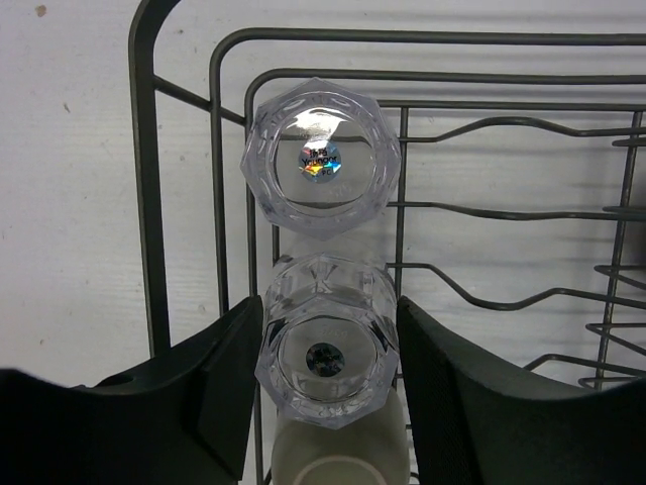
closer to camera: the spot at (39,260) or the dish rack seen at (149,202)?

dish rack seen at (149,202)

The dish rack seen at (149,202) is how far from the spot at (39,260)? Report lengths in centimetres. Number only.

17.1

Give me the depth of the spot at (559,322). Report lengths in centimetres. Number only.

22.5

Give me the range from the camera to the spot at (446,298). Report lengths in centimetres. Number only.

22.3

